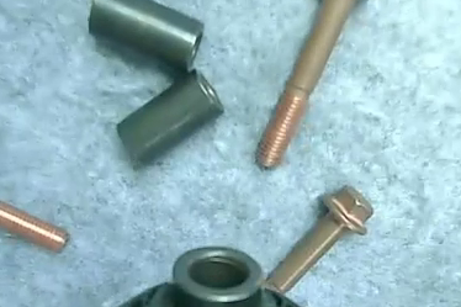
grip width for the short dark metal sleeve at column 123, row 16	0.6 inches
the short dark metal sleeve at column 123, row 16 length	1.4 inches
